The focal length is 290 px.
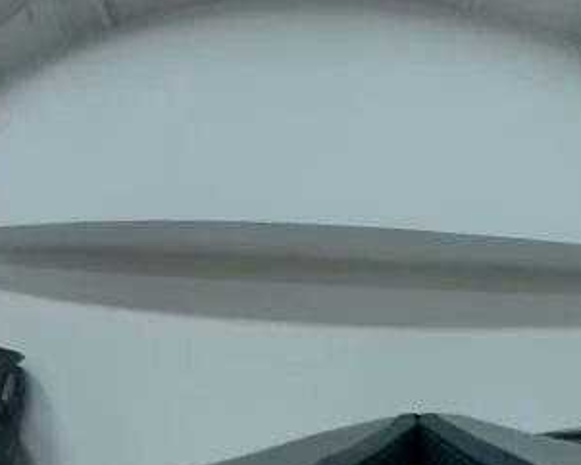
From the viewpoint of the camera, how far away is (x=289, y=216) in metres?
0.610

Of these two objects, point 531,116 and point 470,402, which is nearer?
point 470,402

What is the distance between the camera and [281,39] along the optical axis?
3.704 feet

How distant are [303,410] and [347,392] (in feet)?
0.324

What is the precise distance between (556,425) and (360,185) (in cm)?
71.8

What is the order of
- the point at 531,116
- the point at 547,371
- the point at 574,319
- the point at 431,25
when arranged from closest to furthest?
the point at 547,371 < the point at 574,319 < the point at 531,116 < the point at 431,25

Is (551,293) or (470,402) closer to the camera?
(470,402)

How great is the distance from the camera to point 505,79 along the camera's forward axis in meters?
0.818

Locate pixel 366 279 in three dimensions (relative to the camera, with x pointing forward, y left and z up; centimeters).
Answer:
(66.9, -17.4, -11.1)

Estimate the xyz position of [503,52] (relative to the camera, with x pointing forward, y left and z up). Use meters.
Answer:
(0.952, -0.824, 0.841)

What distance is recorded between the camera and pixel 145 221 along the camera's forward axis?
2.290ft

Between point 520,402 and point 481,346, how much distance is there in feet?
0.524

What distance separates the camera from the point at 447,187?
57.9cm

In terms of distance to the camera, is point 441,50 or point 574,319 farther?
point 441,50

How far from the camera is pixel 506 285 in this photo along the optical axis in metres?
0.573

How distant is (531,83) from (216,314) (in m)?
1.304

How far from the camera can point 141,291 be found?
2.586 ft

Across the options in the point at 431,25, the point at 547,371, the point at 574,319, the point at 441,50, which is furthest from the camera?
the point at 431,25

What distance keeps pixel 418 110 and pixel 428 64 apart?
318 millimetres

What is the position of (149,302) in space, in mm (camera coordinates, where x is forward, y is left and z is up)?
(765, 368, -166)

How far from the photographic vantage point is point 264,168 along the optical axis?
0.705m

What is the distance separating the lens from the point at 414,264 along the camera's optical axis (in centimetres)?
65.4

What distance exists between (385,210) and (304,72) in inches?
24.61
